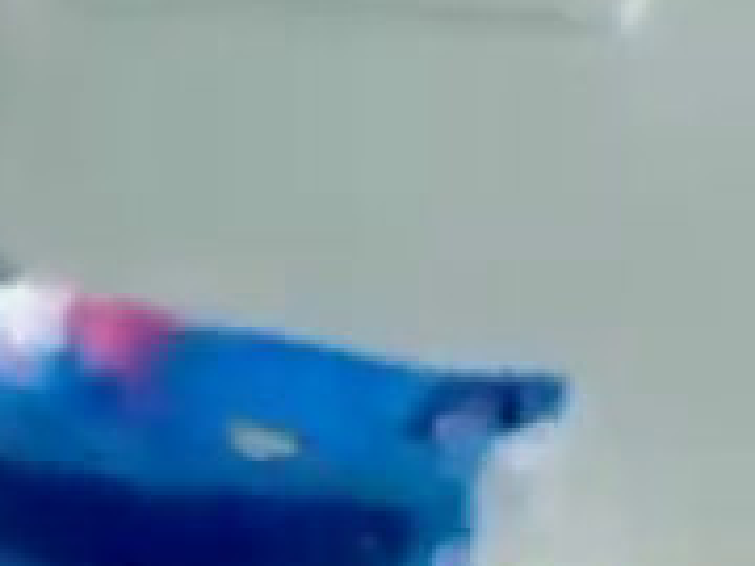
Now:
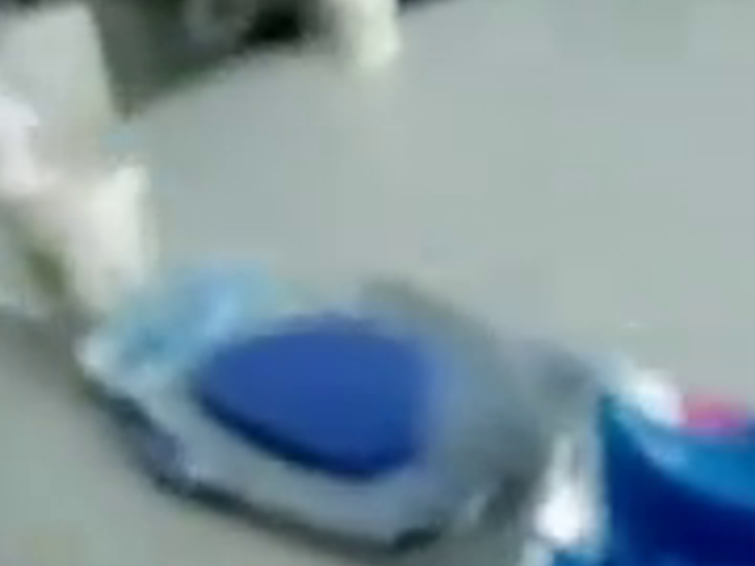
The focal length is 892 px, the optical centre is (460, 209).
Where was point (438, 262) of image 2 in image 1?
out of view
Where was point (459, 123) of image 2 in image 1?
out of view
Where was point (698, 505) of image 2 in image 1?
[13, 475]
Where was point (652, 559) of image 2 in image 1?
out of view
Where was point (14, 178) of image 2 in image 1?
out of view
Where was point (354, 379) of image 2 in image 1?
out of view
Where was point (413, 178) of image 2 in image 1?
out of view
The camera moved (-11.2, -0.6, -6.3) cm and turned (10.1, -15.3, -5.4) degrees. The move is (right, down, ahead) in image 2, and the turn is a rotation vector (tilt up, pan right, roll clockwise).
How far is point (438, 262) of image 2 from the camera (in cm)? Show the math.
Match in image 1: out of view, so can't triangulate
Depth by eye ~ 43.8 cm
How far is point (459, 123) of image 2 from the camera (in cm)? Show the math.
Match in image 1: out of view, so can't triangulate
Depth by eye ~ 63.8 cm
